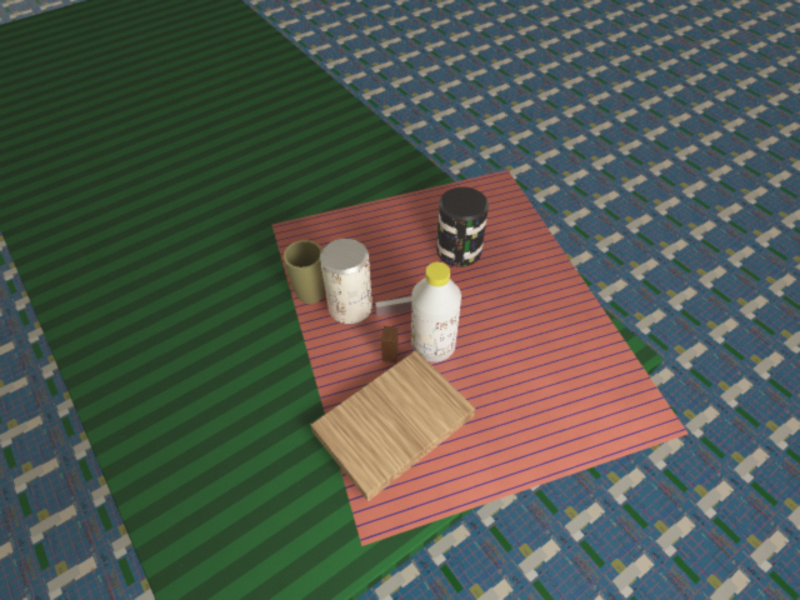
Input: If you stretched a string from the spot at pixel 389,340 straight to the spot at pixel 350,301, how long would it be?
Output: 0.08 metres.
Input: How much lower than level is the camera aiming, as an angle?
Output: 52°.
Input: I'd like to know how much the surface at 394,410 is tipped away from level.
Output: 0°.
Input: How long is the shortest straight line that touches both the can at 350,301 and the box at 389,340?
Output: 0.06 metres.
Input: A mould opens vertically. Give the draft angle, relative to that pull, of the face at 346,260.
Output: 90°.
